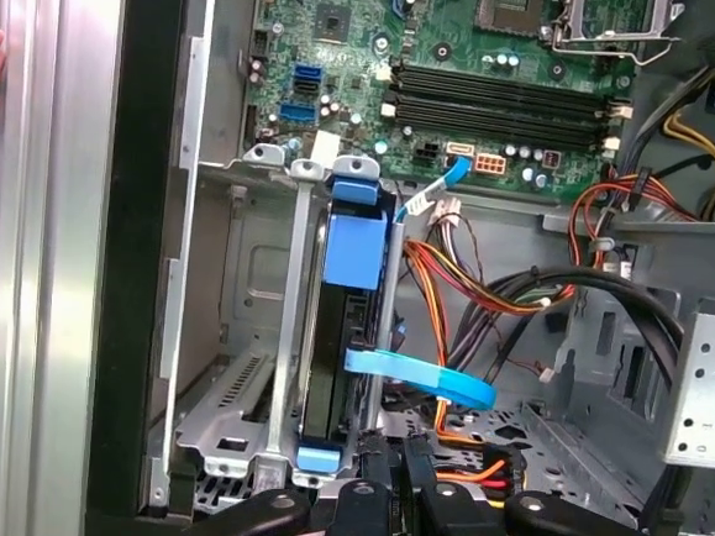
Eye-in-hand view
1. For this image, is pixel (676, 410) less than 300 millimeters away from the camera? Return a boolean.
true
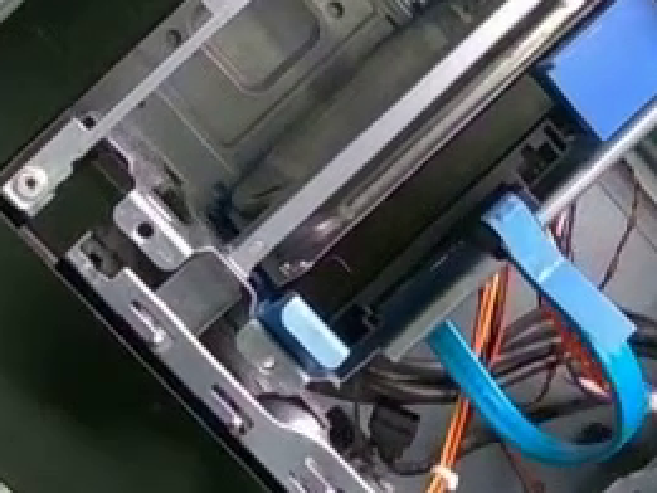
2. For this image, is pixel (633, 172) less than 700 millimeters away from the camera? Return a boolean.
true
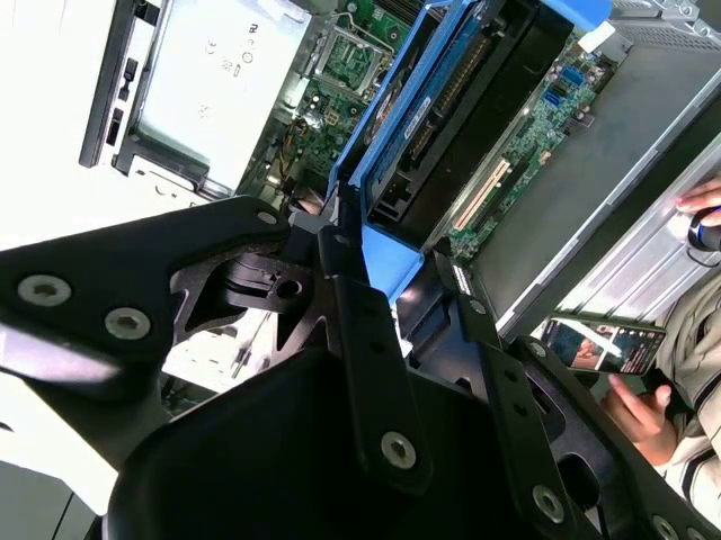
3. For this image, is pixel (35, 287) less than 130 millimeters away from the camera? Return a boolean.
true
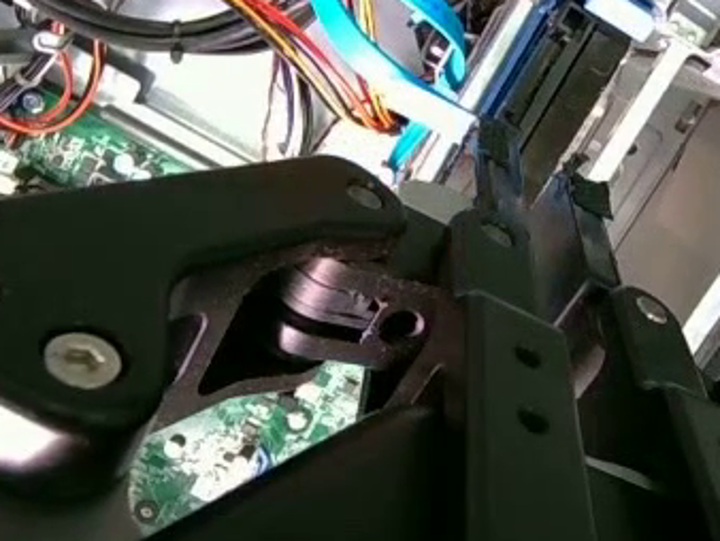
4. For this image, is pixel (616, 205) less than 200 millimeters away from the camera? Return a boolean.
false
